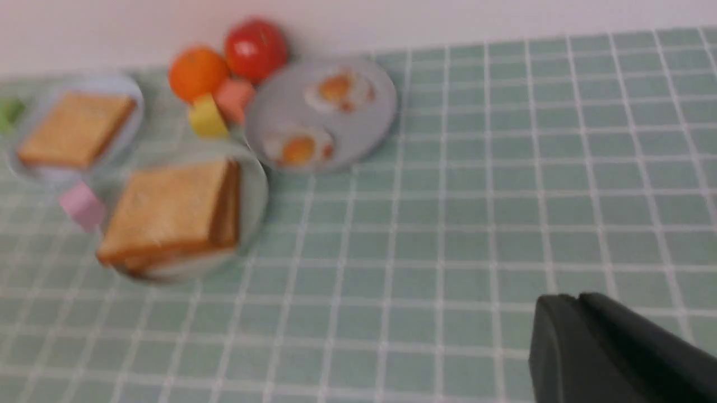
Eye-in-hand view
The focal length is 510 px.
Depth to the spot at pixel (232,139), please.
About 622 mm.

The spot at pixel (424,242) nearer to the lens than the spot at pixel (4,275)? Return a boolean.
True

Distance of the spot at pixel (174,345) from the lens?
About 479 mm.

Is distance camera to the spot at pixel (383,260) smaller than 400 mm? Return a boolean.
False

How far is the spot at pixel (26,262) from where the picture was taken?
About 573 mm.

